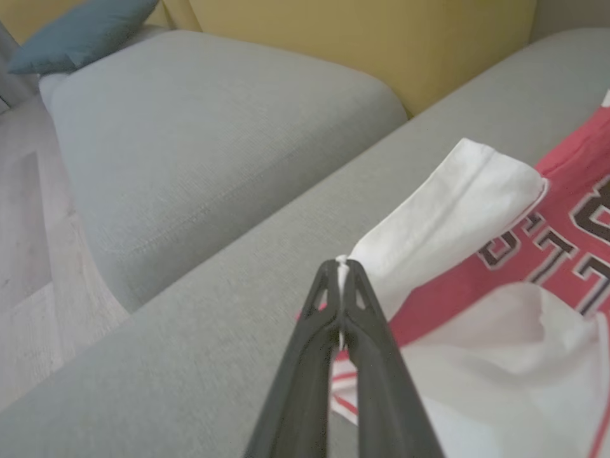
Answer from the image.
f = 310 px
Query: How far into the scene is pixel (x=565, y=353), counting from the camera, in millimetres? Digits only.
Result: 143
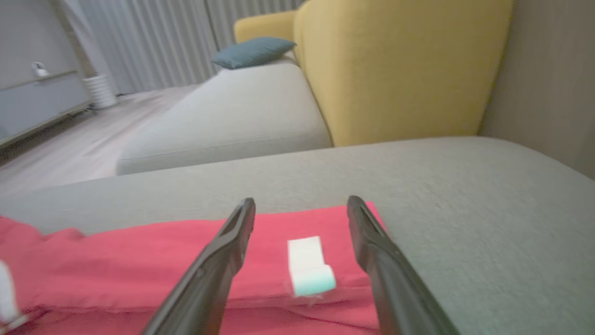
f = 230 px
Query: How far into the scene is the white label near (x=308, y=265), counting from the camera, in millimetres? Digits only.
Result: 165
